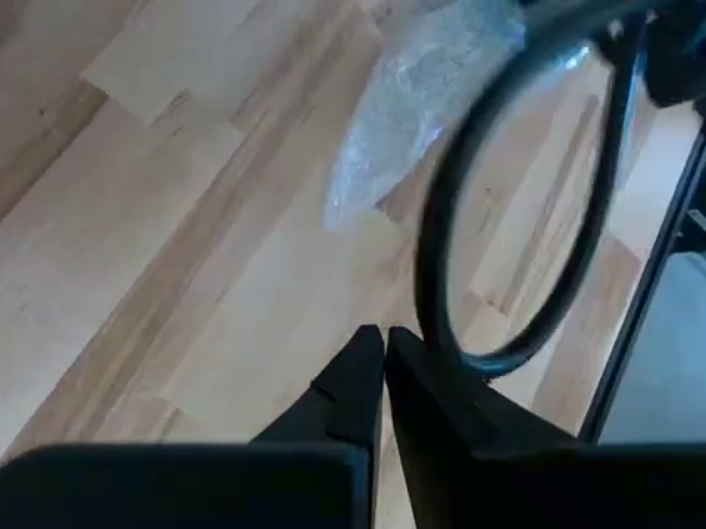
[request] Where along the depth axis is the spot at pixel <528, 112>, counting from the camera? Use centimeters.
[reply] about 37.0 centimeters
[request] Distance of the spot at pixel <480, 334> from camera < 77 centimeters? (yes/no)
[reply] yes
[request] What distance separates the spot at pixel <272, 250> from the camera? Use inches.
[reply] about 11.1 inches
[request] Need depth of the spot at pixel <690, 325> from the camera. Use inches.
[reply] about 63.2 inches
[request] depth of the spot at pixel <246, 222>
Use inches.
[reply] about 11.0 inches
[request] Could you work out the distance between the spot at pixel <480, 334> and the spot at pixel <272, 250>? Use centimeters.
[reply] about 15.5 centimeters
